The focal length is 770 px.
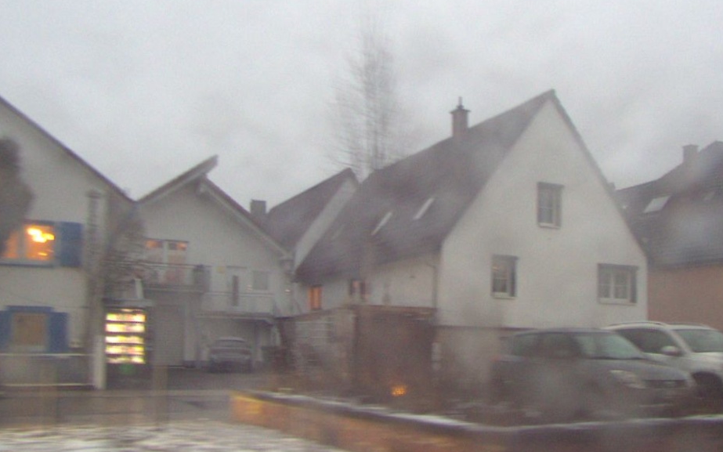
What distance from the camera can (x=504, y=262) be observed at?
25.4 metres

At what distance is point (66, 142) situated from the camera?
2078 cm

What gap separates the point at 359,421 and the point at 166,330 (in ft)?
94.3

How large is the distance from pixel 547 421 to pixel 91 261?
16508 millimetres

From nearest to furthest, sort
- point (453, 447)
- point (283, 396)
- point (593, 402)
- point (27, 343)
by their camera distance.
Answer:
point (453, 447) → point (593, 402) → point (283, 396) → point (27, 343)

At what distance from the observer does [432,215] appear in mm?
25648

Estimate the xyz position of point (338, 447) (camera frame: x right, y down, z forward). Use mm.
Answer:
(-249, 2308, 8149)

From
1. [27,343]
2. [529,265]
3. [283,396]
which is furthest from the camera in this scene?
[529,265]

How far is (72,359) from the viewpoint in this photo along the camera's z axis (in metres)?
19.0

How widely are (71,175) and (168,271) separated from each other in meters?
14.8

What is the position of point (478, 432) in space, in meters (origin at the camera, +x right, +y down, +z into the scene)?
(0.99, 1.68, 6.37)

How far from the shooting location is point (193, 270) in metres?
35.4

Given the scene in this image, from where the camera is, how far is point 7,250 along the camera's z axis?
2017 centimetres

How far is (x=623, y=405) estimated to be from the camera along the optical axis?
7817 millimetres

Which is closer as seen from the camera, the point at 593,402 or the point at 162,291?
the point at 593,402

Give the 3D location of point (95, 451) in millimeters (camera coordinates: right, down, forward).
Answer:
(-2914, 2364, 8236)

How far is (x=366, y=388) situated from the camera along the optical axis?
9742mm

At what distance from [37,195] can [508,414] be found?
55.4ft

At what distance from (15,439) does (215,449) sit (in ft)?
8.22

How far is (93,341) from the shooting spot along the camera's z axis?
20342 mm

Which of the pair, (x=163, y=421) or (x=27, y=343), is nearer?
(x=163, y=421)

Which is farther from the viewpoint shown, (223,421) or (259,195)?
(259,195)

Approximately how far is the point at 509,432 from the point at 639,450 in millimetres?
1585
